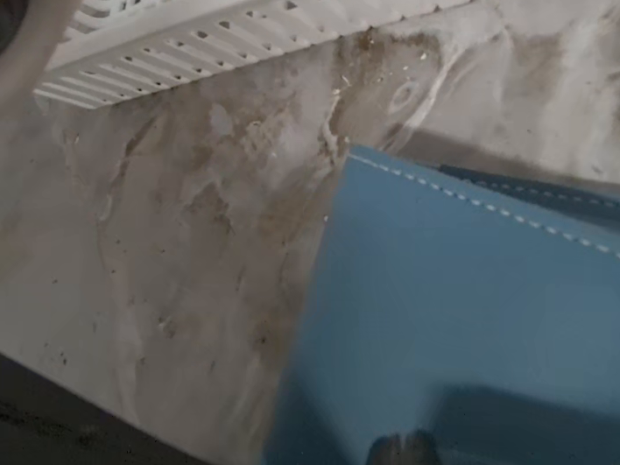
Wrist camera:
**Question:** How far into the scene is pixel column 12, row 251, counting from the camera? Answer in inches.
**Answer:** 9.5in.

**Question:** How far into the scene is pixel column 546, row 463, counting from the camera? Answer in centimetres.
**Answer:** I'd estimate 9.5cm.

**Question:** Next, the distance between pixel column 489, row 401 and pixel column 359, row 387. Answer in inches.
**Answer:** Looks like 1.1in.

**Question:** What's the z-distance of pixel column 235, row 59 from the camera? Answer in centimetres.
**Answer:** Looks like 16.9cm.

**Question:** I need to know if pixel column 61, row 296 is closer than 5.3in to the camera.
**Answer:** No

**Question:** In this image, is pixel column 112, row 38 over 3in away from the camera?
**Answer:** Yes

